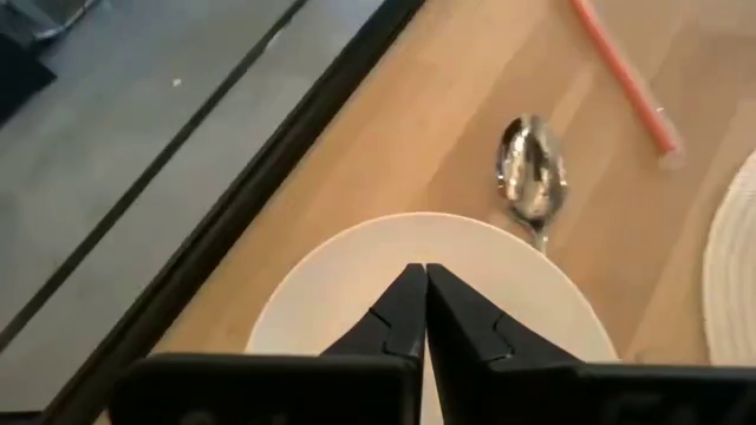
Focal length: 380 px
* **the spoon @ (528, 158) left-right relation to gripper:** right
